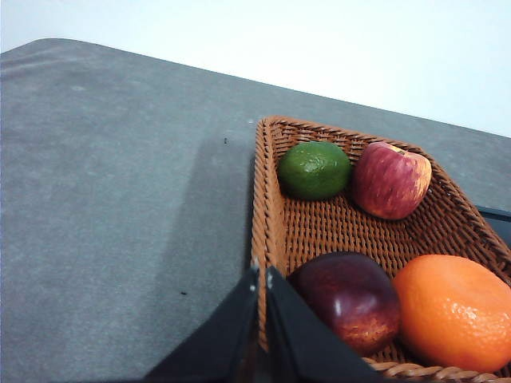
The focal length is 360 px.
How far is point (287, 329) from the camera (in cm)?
8.6
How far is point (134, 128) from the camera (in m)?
0.44
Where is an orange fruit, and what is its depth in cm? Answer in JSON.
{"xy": [452, 312], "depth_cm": 20.6}
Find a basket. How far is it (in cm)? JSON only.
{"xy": [267, 216], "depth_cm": 24.4}
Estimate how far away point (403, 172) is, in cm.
33.0
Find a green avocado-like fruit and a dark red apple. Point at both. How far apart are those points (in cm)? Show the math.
Green avocado-like fruit: at (313, 170), depth ≈ 33.5 cm
Dark red apple: at (347, 300), depth ≈ 19.2 cm
Offset in the image plane ≈ 7.7 cm
Depth offset = 33.5 − 19.2 = 14.3 cm
Total distance = √(offset in the image plane² + depth offset²) = √(7.7² + 14.3²) = 16.2 cm
